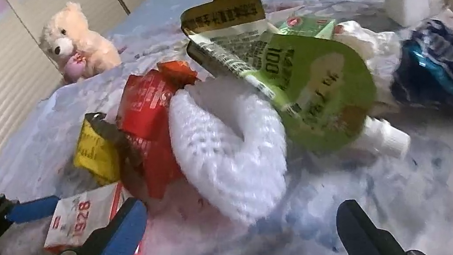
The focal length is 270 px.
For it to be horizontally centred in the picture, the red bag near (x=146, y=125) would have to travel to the right.
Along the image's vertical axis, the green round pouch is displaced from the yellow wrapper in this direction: up.
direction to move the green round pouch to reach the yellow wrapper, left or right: left
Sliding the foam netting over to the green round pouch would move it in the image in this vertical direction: up.
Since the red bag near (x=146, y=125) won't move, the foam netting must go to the left in the image to meet it.
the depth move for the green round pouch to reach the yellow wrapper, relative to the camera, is farther
